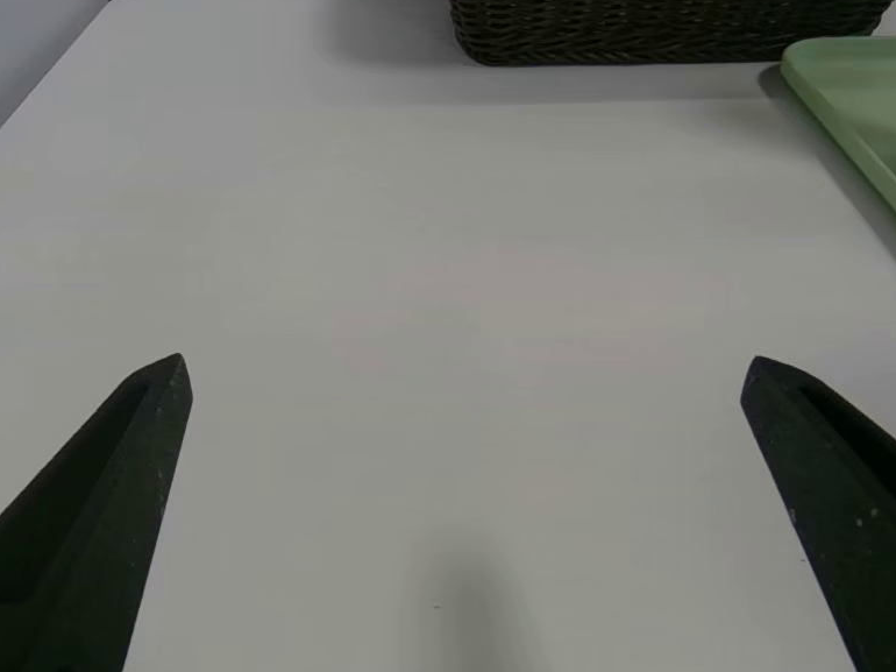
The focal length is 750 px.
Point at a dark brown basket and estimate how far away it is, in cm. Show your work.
Position in the image: (532, 19)
Endpoints: (453, 19), (879, 19)
Size in pixels = 879 − 453 = 426 px
Actual size ≈ 23.8 cm
Distance = focal length × actual size ÷ size in pixels = 750 × 23.8 ÷ 426 = 41.9 cm
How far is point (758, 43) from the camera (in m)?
0.422
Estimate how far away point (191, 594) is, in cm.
19.7
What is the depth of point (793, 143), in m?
0.361
